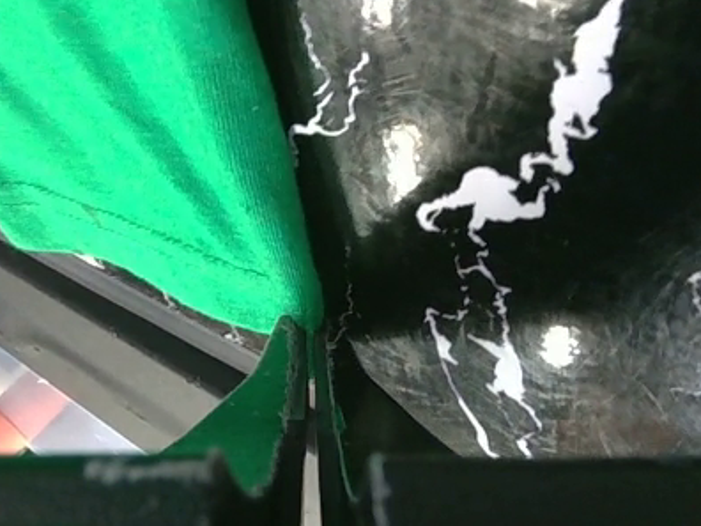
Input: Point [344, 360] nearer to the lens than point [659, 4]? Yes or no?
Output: no
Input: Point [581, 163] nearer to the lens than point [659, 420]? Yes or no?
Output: yes
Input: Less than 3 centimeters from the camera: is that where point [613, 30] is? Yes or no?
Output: no
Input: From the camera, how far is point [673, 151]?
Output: 7.6 centimeters
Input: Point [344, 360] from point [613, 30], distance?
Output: 6.7 centimeters
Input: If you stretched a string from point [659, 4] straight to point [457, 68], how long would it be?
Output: 2.5 centimeters
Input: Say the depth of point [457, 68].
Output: 8.6 centimeters
